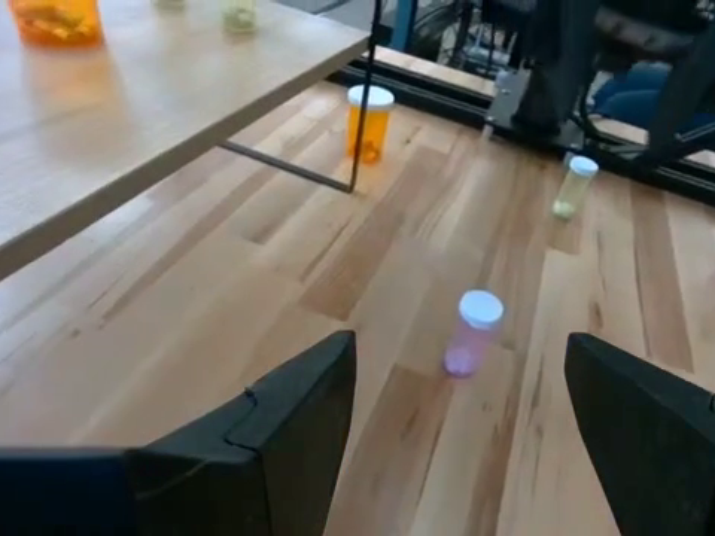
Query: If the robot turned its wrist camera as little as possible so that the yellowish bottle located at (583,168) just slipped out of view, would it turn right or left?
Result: Left.
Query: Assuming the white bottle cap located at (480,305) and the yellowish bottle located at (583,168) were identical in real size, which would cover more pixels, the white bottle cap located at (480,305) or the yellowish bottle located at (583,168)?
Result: The white bottle cap.
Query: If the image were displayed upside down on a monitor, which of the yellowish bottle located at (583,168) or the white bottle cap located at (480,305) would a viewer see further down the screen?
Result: The yellowish bottle.
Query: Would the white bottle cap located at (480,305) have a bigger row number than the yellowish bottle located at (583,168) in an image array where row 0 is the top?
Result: Yes.
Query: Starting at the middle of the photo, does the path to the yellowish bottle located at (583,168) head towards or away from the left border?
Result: Away from.
